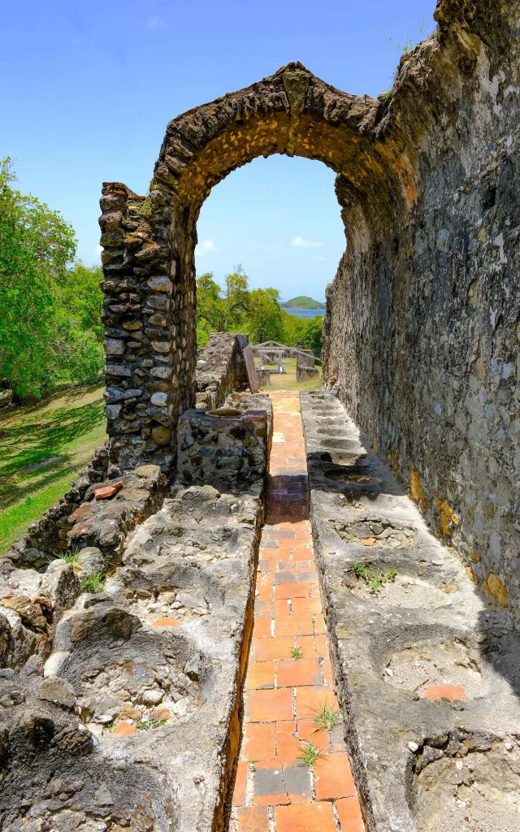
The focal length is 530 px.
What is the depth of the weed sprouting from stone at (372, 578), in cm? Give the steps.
Opposite edges: (352, 567), (396, 574)
Actual size ≈ 32.2 cm
Apparent size = √((396 - 352)² + (574 - 567)²) = 45 px
Distance from the camera = focal length · actual size / apparent size = 530 · 32.2 / 45 = 379.2 cm
